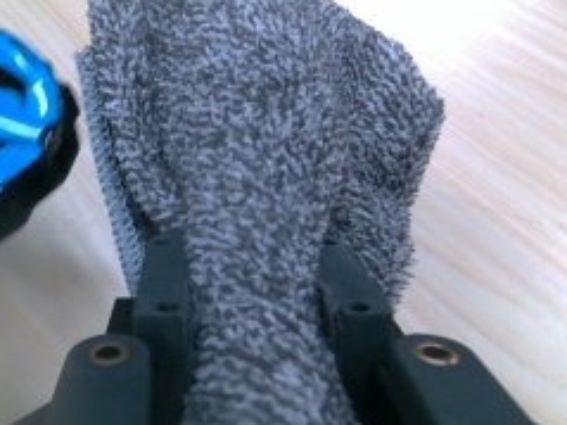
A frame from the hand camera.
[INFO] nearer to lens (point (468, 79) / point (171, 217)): point (171, 217)
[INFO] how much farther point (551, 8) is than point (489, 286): 116 mm
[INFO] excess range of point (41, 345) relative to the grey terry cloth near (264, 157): 79 mm
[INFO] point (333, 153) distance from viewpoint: 99 mm
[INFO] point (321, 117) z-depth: 101 mm
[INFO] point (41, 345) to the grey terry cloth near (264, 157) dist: 128 mm
